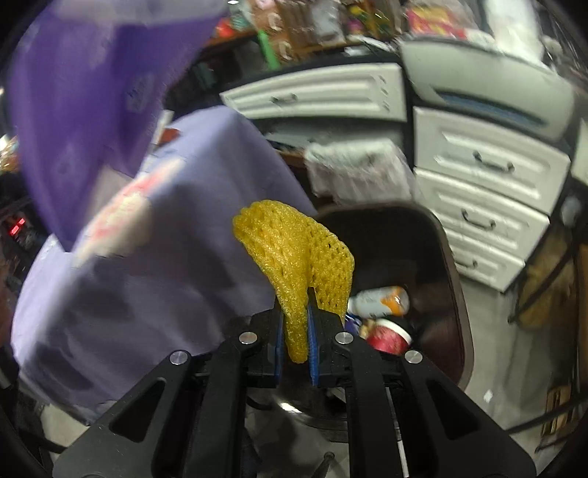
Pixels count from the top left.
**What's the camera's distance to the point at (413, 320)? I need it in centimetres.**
37

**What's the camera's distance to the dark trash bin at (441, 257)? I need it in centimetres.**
24

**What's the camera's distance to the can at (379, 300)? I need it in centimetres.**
42

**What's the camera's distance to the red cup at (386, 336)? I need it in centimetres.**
35

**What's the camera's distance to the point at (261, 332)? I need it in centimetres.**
8

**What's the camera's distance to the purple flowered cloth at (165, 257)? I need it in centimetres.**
18

